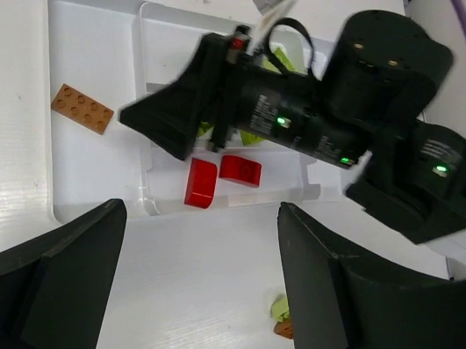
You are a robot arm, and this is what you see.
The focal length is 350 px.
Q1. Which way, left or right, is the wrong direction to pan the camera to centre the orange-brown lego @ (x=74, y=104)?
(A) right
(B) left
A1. A

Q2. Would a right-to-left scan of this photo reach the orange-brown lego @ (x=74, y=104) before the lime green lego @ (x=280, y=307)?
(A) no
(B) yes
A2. A

